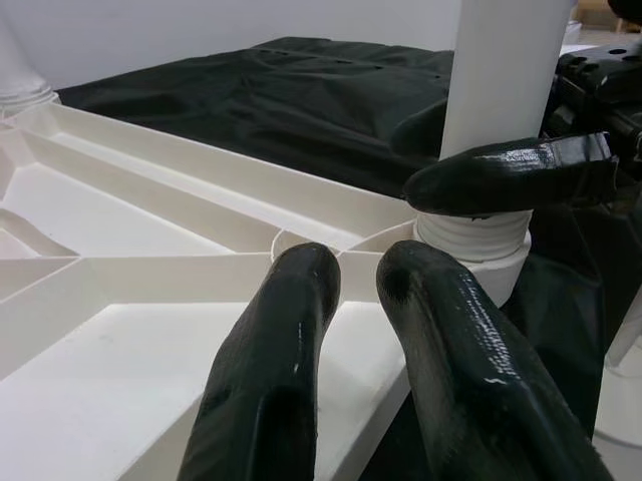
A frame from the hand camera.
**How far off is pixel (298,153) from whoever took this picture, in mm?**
347 millimeters

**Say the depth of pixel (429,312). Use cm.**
7.0 centimeters

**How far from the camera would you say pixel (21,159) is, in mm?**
359 millimeters

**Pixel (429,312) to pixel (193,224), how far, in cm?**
22.2 centimeters

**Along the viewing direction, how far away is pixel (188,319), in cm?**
20.8 centimeters

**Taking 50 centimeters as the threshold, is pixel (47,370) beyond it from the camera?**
no

